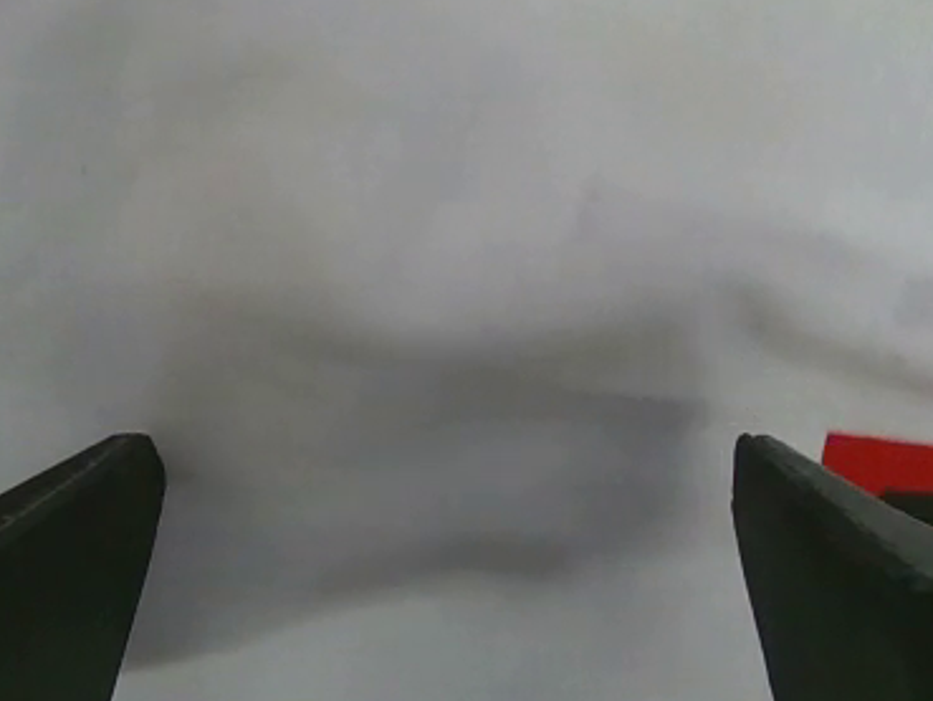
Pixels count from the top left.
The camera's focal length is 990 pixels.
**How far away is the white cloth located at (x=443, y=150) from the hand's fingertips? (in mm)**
46 millimeters

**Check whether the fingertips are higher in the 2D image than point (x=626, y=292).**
no

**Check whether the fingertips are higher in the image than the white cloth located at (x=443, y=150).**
no

